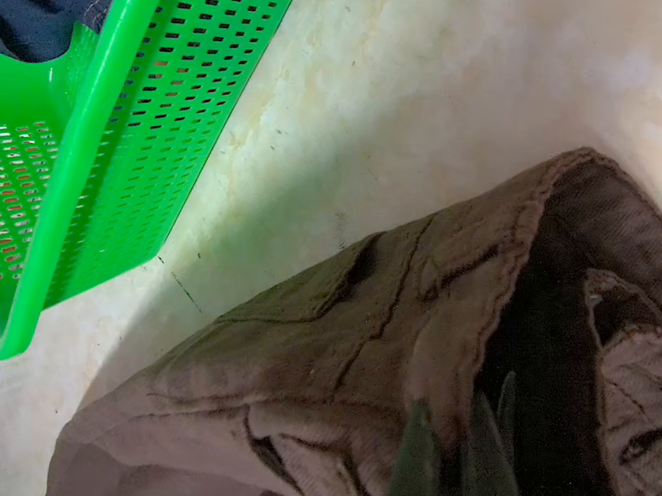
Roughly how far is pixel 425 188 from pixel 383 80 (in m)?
0.057

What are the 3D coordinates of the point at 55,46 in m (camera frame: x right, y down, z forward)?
(-0.205, -0.149, 0.382)

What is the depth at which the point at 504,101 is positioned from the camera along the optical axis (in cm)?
17.3

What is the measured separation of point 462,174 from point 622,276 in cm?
8.1

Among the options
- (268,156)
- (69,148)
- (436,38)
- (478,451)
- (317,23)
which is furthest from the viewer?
(268,156)

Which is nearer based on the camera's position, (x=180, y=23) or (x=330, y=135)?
(x=180, y=23)

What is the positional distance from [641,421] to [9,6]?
1.484 feet

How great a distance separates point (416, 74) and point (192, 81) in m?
0.115

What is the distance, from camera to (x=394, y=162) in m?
0.219

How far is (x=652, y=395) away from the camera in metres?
0.144

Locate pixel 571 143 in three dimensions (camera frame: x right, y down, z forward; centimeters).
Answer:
(9.8, -4.0, 15.6)

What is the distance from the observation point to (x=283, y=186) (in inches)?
10.96

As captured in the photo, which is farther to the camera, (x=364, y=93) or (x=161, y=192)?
(x=161, y=192)

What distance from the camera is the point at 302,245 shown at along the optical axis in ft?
0.903

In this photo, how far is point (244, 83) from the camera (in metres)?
0.269

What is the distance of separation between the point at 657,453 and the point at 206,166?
0.301 m

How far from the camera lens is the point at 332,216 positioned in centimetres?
25.5

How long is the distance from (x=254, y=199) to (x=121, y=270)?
118mm

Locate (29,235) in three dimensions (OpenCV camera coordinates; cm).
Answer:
(-21.3, -1.3, 38.8)

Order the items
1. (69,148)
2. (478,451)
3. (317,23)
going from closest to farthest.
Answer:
1. (478,451)
2. (69,148)
3. (317,23)

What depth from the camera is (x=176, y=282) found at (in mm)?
375

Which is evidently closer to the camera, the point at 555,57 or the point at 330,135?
the point at 555,57

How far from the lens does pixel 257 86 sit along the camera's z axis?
0.278m
